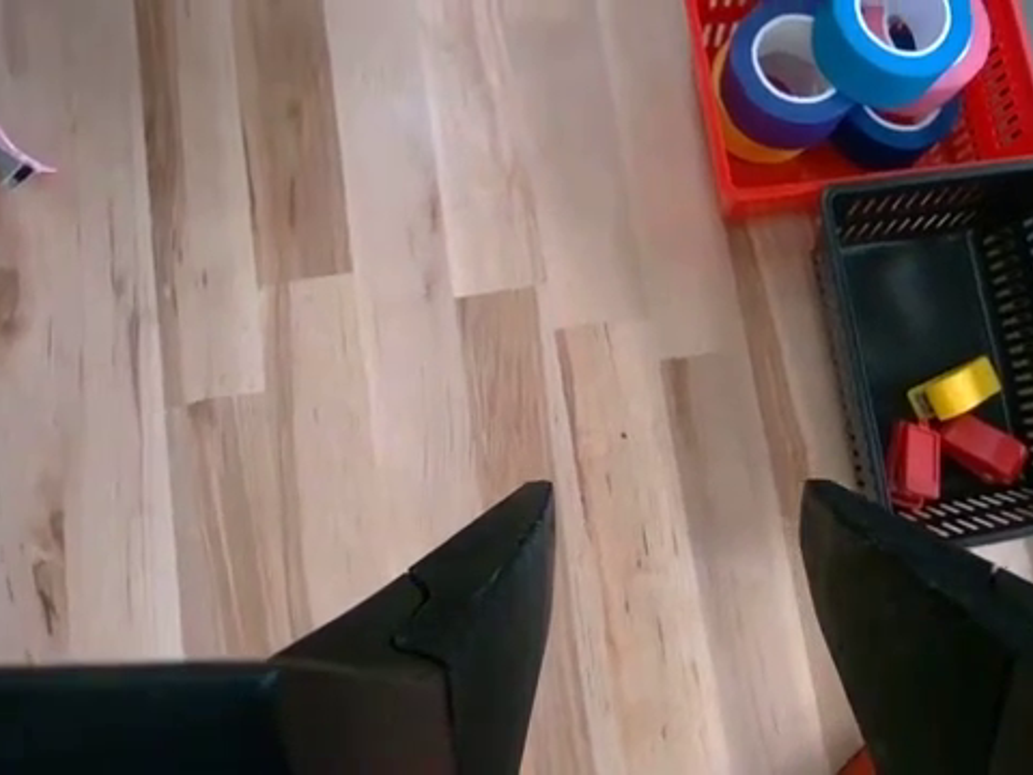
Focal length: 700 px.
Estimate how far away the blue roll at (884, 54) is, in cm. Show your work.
Physical span: about 5.9 cm
Endpoints: (814, 54), (960, 54)
Span in pixels = 960 - 814 = 146 px
Distance = focal length * physical span / span in pixels = 700 * 5.9 / 146 = 28.3 cm
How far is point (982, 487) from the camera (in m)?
0.327
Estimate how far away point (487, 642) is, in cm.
6.9
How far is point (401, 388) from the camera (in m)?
0.317
